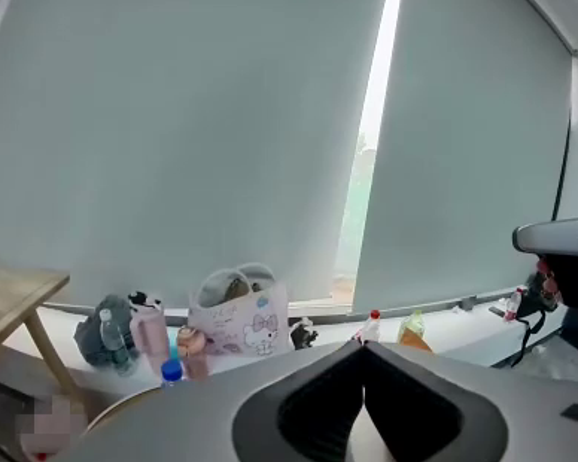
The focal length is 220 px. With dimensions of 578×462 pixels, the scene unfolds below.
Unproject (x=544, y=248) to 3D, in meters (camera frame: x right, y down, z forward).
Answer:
(0.205, 0.015, 0.108)

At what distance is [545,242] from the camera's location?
4.23 inches

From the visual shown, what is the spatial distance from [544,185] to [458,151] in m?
0.92

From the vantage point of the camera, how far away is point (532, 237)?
0.397 feet

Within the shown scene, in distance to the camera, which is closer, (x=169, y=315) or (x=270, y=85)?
(x=270, y=85)

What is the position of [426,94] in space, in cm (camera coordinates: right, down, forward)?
(49.6, -54.0, 67.5)

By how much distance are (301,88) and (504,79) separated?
1043mm

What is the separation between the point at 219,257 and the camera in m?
0.84

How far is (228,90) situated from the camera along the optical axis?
0.69 m

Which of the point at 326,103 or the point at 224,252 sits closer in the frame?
the point at 326,103

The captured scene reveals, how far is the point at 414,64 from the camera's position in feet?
2.11

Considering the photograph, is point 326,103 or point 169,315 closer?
point 326,103

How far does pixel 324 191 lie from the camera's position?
2.701 feet

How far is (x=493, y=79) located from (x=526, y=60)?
439mm

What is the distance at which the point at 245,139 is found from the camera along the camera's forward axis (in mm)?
738

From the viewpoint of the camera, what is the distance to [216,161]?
747 mm

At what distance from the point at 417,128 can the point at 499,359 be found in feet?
4.72

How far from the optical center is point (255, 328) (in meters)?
0.76

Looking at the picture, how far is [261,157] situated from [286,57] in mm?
353

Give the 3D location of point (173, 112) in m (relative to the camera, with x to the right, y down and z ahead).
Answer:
(-0.387, -0.368, 0.684)

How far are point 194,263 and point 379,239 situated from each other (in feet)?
2.24
